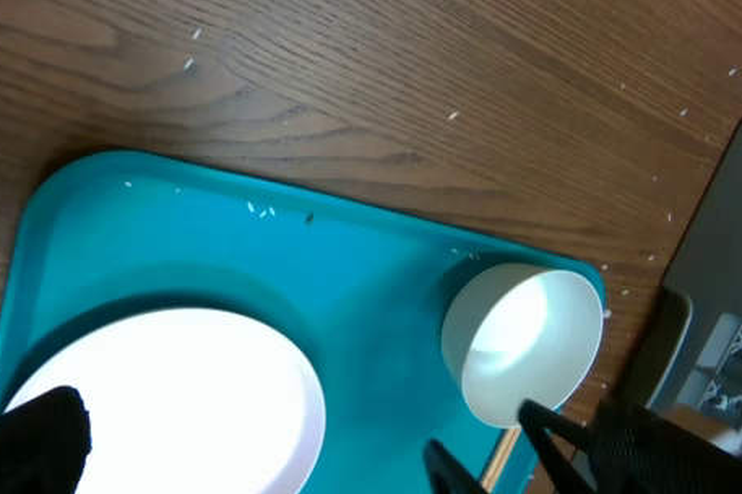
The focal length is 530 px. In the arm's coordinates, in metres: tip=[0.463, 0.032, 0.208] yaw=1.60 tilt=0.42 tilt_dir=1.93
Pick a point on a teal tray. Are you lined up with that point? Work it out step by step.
Teal tray: at (146, 238)
Where the gripper would land: (186, 178)
Error right in the image ≈ -0.022 m
Error up in the image ≈ -0.031 m
Image right, in the arm's axes = (cos(yaw), sin(yaw)) = (cos(1.60), sin(1.60)) = (-0.029, 1.000)
Image up, in the arm's axes = (-sin(yaw), cos(yaw)) = (-1.000, -0.029)
Move = error right × image right + error up × image up = -0.022 × (-0.029, 1.000) + (-0.031) × (-1.000, -0.029) = (0.032, -0.021) m
Goal = tip + move = (0.463, 0.032) + (0.032, -0.021) = (0.495, 0.011) m
Distance to move = √(0.032² + (-0.021)²) = 0.038 m
Lined up (within 0.02 m)? 0.038 ≥ 0.02, so no
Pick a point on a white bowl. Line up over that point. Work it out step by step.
White bowl: at (521, 333)
Where the gripper would land: (186, 178)
Error right in the image ≈ 0.234 m
Error up in the image ≈ -0.137 m
Image right, in the arm's axes = (cos(yaw), sin(yaw)) = (cos(1.60), sin(1.60)) = (-0.029, 1.000)
Image up, in the arm's axes = (-sin(yaw), cos(yaw)) = (-1.000, -0.029)
Move = error right × image right + error up × image up = 0.234 × (-0.029, 1.000) + (-0.137) × (-1.000, -0.029) = (0.130, 0.238) m
Goal = tip + move = (0.463, 0.032) + (0.130, 0.238) = (0.593, 0.270) m
Distance to move = √(0.130² + 0.238²) = 0.271 m
Already lined up (within 0.02 m)? 0.271 ≥ 0.02, so no
